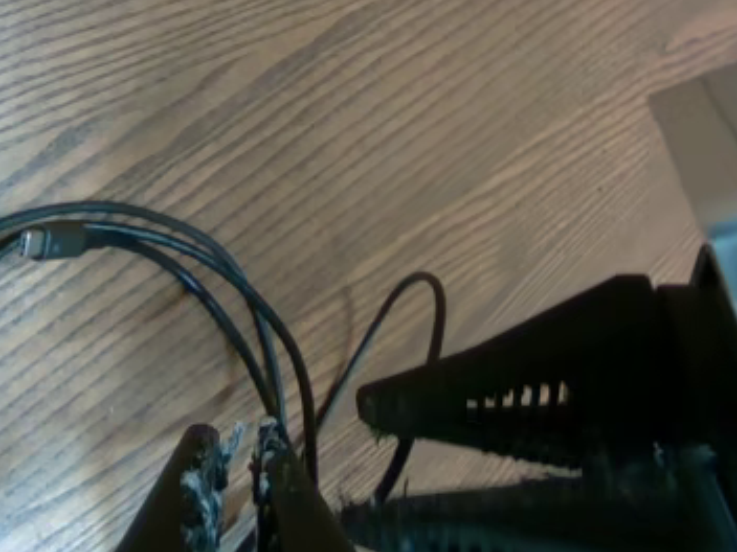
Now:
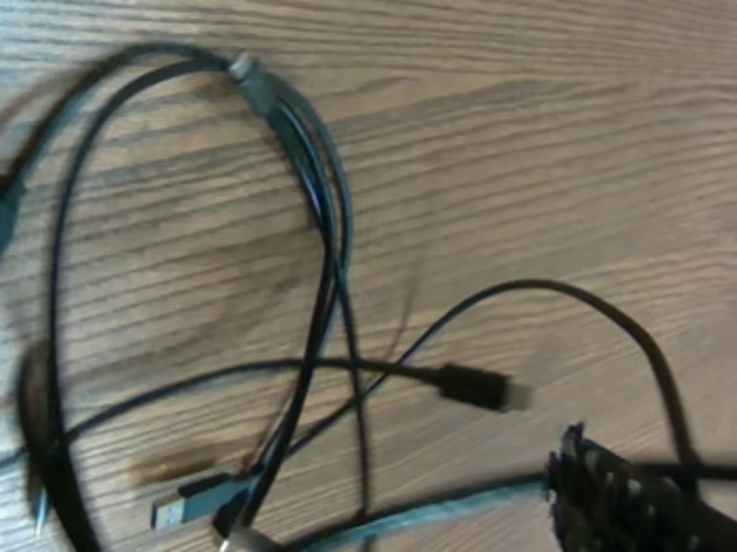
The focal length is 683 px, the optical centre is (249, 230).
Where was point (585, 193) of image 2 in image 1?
[478, 81]
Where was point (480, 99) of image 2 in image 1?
[325, 44]
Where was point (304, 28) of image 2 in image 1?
[111, 59]
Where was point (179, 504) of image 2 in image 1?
hidden
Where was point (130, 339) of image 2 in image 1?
[80, 412]
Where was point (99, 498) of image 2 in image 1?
out of view
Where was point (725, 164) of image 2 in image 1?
out of view
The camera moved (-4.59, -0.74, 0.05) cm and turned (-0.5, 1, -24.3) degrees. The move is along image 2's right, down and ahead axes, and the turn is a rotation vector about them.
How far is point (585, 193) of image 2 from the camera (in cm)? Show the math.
Match in image 1: (478, 81)
Lens distortion: small
Without the rotation = (478, 81) rotated by (0.5, -1, 24.3) degrees = (507, 180)
Disparity in x = 507 − 585 = -78 px
Pixels from centre = 507 − 249 = 258 px
Depth = (focal length × move right − pixels from centre × move ahead) / disparity = (683 × (-4.59) − 258 × 0.05) / (-78) = (-3134.97 − 12.9) / (-78) = -3147.87 / (-78) = 40.4 cm
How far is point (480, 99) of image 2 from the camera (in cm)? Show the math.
Match in image 1: (325, 44)
Lens distortion: small
Without the rotation = (325, 44) rotated by (0.5, -1, 24.3) degrees = (384, 84)
Disparity in x = 384 − 480 = -96 px
Pixels from centre = 384 − 249 = 135 px
Depth = (focal length × move right − pixels from centre × move ahead) / disparity = (683 × (-4.59) − 135 × 0.05) / (-96) = (-3134.97 − 6.75) / (-96) = -3141.72 / (-96) = 32.7 cm
